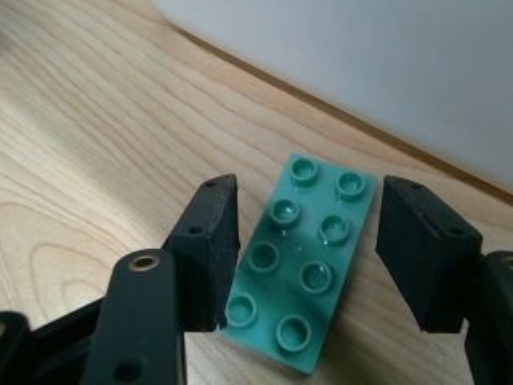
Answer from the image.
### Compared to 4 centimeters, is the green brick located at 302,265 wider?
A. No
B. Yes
A

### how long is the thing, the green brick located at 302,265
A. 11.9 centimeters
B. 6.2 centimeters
B

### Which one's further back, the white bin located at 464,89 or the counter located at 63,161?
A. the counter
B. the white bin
A

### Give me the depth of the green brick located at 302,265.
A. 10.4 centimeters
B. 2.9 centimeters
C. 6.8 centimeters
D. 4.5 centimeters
A

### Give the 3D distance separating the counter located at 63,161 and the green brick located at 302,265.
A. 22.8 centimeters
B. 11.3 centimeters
B

